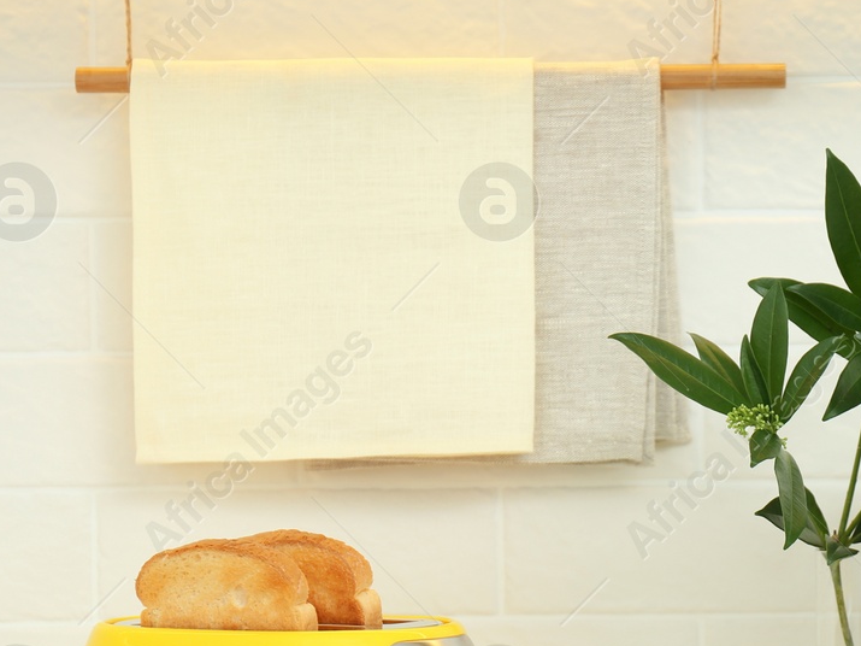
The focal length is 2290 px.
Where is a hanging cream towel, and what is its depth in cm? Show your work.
Pixel: (332, 259)
Edge pixels: (133, 306), (529, 213)
Span in the image = √((529 - 133)² + (306 - 213)²) = 407 px
Physical span ≈ 26.2 cm
Distance from the camera = focal length × physical span / span in the image = 2290 × 26.2 / 407 = 147.4 cm
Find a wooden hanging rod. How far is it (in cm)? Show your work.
Pixel: (668, 74)
Edge pixels: (72, 80), (784, 74)
Span in the image = √((784 - 72)² + (80 - 74)²) = 712 px
Physical span ≈ 46.2 cm
Distance from the camera = focal length × physical span / span in the image = 2290 × 46.2 / 712 = 148.6 cm
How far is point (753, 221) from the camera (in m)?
1.508
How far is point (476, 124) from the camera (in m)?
1.478
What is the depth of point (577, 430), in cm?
147.9
